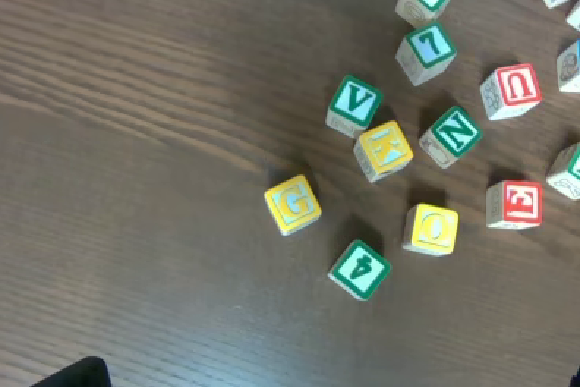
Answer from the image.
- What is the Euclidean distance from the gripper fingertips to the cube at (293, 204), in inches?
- Around 9.1in
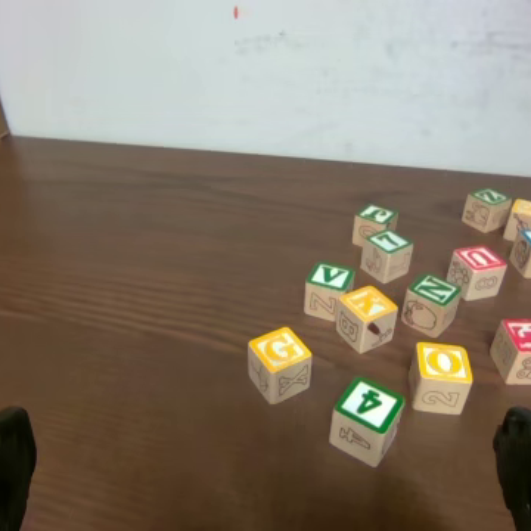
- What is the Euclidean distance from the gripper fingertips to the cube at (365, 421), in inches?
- Around 6.8in
